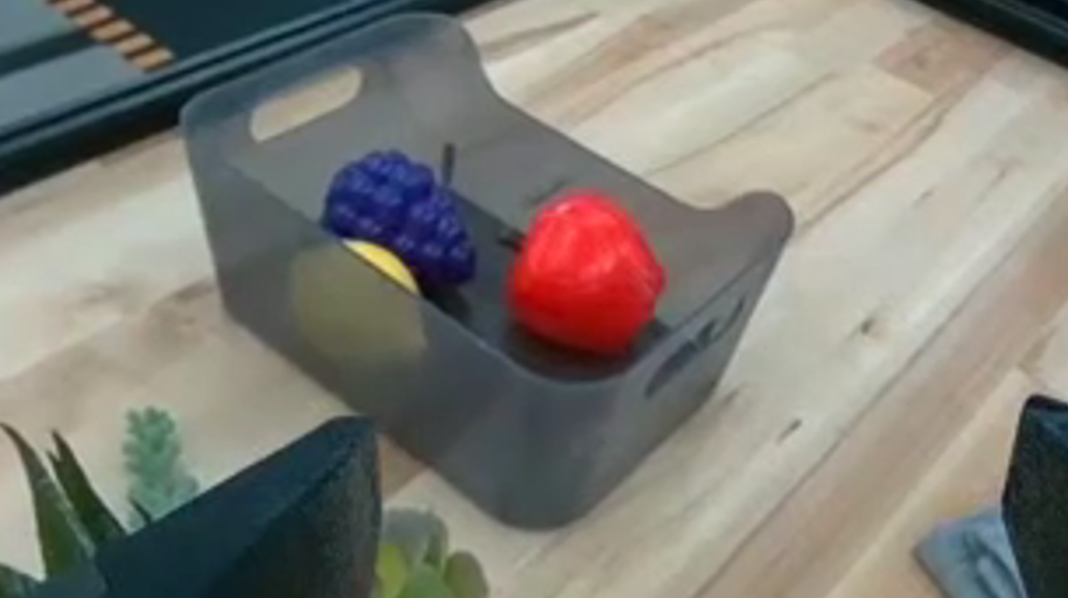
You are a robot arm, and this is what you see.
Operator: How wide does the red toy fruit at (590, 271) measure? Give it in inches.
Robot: 2.1
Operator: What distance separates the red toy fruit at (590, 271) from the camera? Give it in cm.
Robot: 42.0
